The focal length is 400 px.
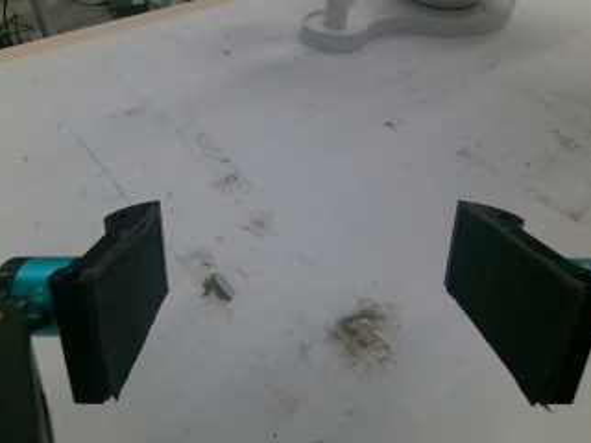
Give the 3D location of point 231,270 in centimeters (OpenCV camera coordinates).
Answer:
(-3.0, 2.3, 18.8)

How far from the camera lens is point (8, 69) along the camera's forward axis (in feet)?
0.998

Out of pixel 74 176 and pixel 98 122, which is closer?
pixel 74 176

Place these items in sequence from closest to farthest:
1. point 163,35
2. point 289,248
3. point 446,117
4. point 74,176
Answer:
point 289,248
point 74,176
point 446,117
point 163,35

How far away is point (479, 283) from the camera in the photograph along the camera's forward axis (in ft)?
0.317

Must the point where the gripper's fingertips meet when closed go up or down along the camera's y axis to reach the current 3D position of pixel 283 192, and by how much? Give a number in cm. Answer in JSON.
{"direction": "up", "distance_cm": 2.4}

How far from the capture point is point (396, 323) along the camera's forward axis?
0.175 meters

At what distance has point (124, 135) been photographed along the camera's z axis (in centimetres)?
25.4

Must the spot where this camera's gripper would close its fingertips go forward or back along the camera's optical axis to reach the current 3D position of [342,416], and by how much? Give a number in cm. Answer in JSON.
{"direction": "forward", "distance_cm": 3.3}

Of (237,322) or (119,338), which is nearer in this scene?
(119,338)

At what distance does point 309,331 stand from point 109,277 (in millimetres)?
111

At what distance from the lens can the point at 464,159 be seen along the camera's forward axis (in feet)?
0.850

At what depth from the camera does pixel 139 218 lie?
9.1cm

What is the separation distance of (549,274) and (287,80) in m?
0.273

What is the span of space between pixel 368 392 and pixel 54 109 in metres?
0.270

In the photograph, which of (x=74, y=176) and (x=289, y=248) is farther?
(x=74, y=176)

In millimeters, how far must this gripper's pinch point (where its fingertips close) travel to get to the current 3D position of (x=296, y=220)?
99

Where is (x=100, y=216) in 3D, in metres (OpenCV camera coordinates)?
(-0.102, -0.002, 0.204)

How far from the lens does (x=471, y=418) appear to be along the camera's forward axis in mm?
150

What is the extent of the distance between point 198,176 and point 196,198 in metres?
0.019

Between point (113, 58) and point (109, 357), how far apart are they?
0.324m

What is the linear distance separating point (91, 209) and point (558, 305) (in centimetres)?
20.7

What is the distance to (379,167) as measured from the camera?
9.79 inches

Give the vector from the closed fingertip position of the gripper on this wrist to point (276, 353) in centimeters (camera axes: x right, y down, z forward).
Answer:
(-1.1, 4.6, 4.7)

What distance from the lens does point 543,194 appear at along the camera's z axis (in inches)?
9.47

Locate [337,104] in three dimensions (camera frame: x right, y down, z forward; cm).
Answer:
(3.0, -8.6, 29.5)

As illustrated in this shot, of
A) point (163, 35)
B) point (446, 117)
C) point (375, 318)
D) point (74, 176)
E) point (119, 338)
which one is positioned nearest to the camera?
point (119, 338)
